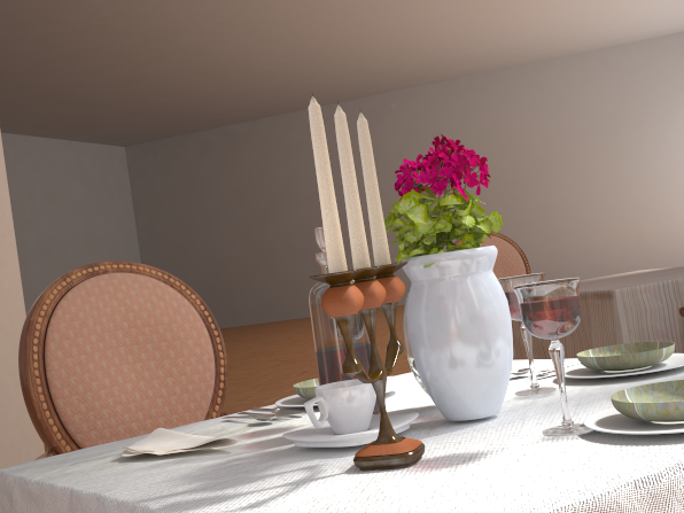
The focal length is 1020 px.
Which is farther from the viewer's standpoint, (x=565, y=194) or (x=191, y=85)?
(x=565, y=194)

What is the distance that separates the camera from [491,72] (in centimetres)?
1846

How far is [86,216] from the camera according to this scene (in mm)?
19442

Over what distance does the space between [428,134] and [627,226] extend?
155 inches

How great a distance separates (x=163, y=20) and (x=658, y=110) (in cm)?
947

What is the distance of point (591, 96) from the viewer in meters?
17.9

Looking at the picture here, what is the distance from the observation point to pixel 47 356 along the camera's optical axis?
174 centimetres

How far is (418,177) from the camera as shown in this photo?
1.05 m

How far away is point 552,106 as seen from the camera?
1811 centimetres

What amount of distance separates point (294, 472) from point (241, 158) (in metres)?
19.5

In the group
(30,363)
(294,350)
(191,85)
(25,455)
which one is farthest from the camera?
(191,85)

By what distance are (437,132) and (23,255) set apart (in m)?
7.73

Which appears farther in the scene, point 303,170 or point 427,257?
point 303,170

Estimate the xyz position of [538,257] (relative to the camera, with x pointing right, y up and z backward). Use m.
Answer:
(3.53, -0.02, -18.30)

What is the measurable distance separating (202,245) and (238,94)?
14.5 feet

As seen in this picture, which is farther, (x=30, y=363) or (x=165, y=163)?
(x=165, y=163)

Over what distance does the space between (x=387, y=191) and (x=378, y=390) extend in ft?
60.3

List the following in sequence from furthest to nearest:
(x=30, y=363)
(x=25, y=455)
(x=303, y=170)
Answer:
(x=303, y=170) → (x=25, y=455) → (x=30, y=363)

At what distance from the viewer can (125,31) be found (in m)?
12.0

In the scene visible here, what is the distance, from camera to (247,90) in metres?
16.8

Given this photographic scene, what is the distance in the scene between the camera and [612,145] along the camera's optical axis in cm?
1780

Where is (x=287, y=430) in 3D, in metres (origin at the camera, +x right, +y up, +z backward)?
(-0.06, -0.20, -1.18)

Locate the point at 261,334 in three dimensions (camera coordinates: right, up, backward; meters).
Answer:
(-1.28, -1.23, -16.12)
